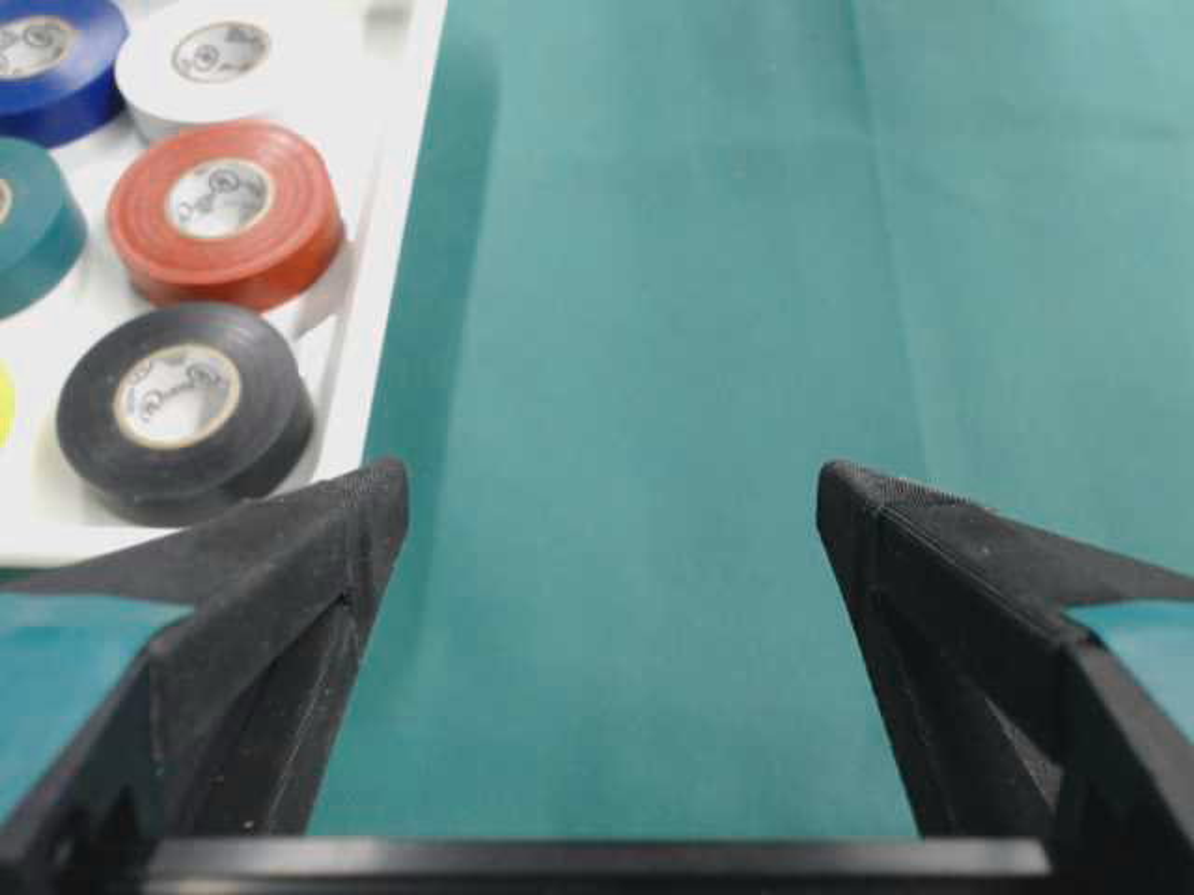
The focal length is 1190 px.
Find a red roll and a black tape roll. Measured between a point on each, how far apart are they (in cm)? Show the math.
Red roll: at (226, 213), depth ≈ 41.7 cm
Black tape roll: at (183, 411), depth ≈ 37.0 cm
Difference across the image ≈ 7.1 cm
Depth difference = 41.7 − 37.0 = 4.7 cm
Straight-line distance = √(difference across the image² + depth difference²) = √(7.1² + 4.7²) = 8.5 cm
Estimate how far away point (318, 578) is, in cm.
13.4
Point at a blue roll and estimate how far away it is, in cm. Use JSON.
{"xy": [60, 45], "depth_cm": 44.7}
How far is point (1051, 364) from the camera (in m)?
0.37
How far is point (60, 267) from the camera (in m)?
0.40
